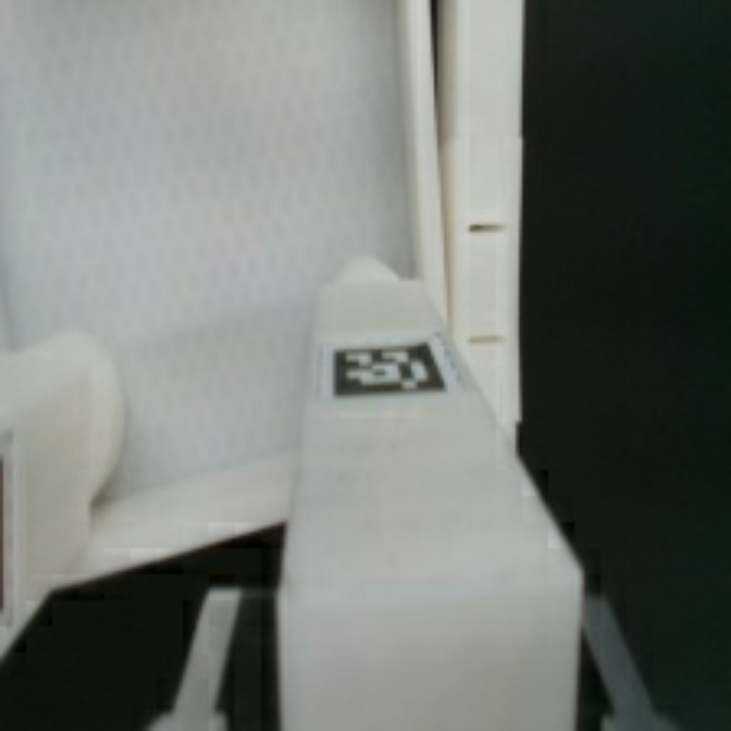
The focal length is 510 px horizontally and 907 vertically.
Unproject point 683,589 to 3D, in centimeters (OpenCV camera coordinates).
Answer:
(12.4, 5.1, 20.4)

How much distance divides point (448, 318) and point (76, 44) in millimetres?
133

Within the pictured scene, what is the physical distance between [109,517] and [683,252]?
212 millimetres

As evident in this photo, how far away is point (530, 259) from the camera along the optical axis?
0.189 m

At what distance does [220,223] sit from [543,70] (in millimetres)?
118

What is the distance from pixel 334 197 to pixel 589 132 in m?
0.092

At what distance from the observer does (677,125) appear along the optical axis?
188 mm

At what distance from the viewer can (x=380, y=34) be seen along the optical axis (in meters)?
0.178

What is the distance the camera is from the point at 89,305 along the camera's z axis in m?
0.179

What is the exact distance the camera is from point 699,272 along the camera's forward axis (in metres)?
0.194

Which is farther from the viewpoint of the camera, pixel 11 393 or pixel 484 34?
pixel 484 34

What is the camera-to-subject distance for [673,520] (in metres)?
0.202

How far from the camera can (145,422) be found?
184 mm

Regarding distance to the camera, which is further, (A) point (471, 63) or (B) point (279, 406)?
(B) point (279, 406)

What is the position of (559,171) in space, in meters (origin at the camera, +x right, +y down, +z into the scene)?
(0.068, -0.038, 0.187)

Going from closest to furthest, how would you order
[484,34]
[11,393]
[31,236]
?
1. [11,393]
2. [484,34]
3. [31,236]

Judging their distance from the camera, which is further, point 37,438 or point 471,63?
point 471,63

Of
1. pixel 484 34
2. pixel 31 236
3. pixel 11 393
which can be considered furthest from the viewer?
pixel 31 236

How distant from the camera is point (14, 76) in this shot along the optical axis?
0.171 m

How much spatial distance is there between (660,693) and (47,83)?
0.852 ft

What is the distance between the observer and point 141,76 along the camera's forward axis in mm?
174

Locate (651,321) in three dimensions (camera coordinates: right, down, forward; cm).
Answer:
(10.5, -0.8, 19.4)

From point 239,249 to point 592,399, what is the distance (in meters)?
0.134
